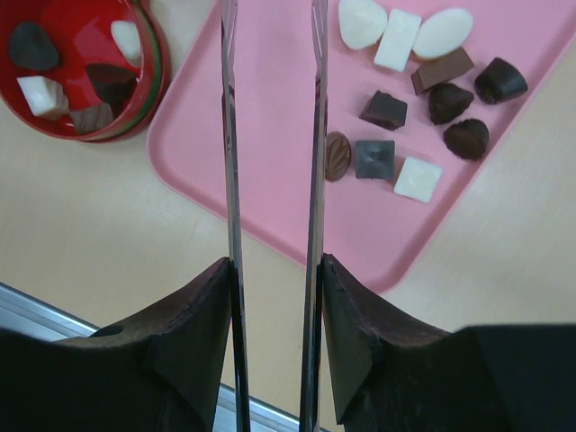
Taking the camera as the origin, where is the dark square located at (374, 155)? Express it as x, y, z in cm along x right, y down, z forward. (5.8, -4.3, 24.3)
